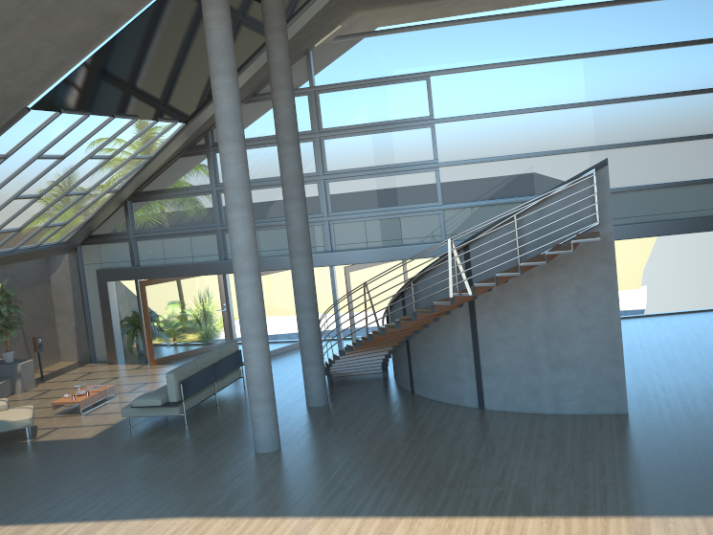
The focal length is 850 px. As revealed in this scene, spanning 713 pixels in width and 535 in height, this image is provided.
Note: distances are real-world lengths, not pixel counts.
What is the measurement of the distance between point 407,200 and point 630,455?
333 inches

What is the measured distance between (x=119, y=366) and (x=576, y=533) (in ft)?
45.9

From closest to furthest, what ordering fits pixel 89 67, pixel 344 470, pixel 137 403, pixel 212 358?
pixel 344 470 < pixel 89 67 < pixel 137 403 < pixel 212 358

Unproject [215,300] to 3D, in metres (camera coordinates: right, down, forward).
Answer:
(-3.43, 0.82, 20.81)

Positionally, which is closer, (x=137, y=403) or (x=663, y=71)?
(x=137, y=403)

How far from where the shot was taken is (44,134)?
44.6 feet

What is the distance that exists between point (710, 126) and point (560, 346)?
7.27m

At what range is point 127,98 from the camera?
1423 centimetres

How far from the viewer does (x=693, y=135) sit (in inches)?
661

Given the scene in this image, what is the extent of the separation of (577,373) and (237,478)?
16.4 feet

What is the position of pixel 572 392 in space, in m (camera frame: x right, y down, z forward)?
(3.13, 1.81, 12.24)

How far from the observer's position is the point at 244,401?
1526 centimetres

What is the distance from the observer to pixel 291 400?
14957 mm

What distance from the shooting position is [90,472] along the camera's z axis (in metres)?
12.1

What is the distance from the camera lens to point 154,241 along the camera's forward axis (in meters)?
19.6

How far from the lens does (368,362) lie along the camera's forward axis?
15.4 m

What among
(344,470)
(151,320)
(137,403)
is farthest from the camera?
(151,320)

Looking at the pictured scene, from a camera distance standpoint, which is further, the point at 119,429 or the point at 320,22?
the point at 320,22

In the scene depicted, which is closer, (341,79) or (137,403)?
(137,403)

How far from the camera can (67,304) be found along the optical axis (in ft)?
69.3

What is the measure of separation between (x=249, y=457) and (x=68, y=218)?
881 cm

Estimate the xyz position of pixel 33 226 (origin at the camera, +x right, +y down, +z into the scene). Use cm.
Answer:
(-661, -84, 1748)

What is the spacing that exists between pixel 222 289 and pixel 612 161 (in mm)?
9701
